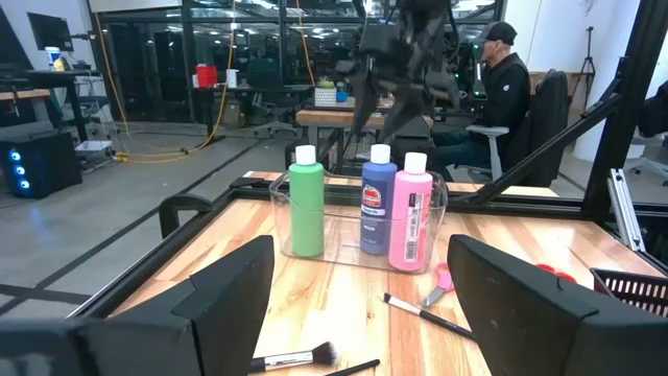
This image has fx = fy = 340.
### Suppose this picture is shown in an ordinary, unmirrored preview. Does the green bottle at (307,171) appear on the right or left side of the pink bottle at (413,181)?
left

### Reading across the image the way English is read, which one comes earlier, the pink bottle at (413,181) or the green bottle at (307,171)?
the green bottle

